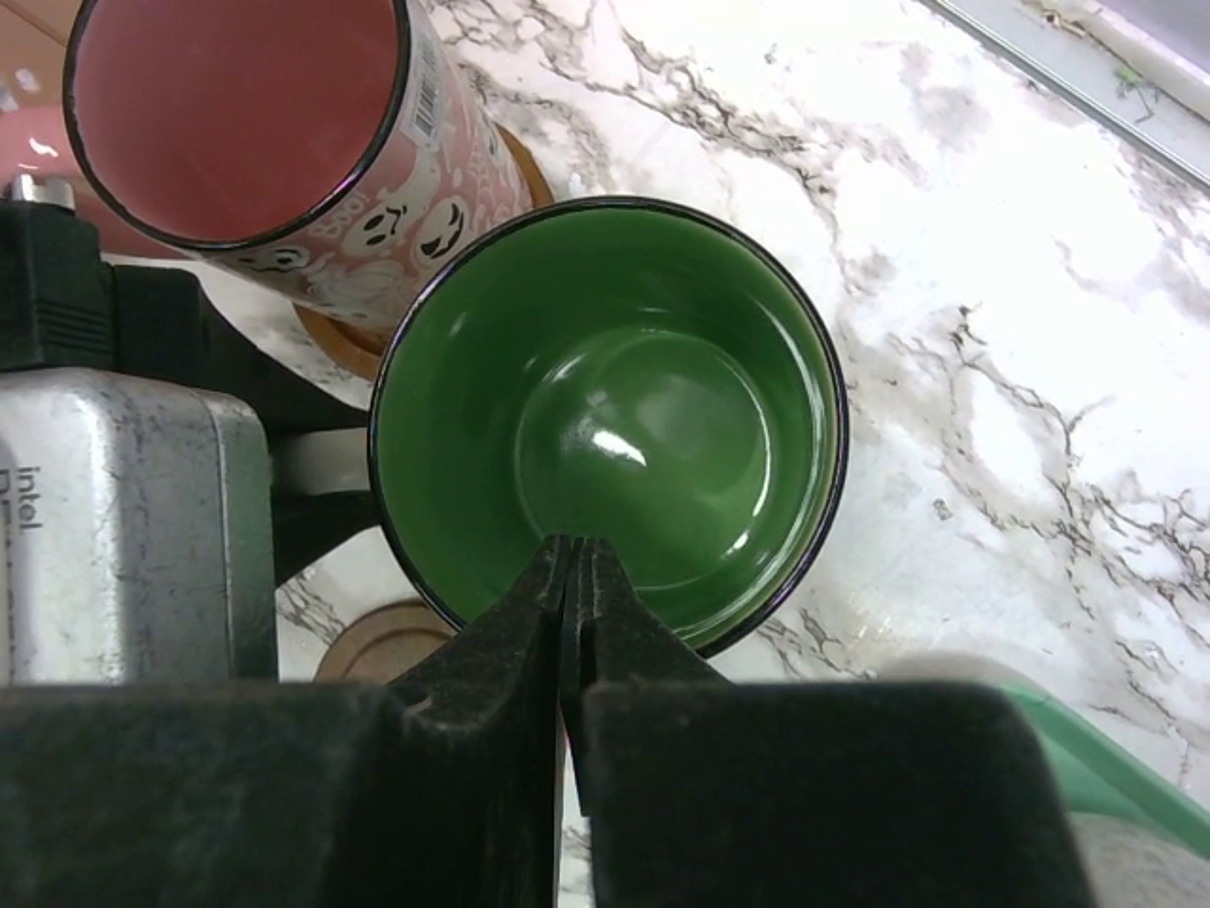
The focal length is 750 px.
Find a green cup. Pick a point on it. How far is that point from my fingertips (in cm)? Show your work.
Where the fingertips would meet: at (574, 549), depth ≈ 14.9 cm
Green cup: at (615, 373), depth ≈ 21.0 cm
Ahead = object depth - fingertip depth = 21.0 - 14.9 = 6.1 cm
Right of the fingertips ≈ 0.9 cm
Down from the fingertips ≈ -4.2 cm
Distance = √(ahead² + right² + down²) = √(6.1² + 0.9² + (-4.2)²) = 7.5 cm
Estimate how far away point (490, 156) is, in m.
0.220
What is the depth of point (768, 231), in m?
0.273
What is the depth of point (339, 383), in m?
0.296
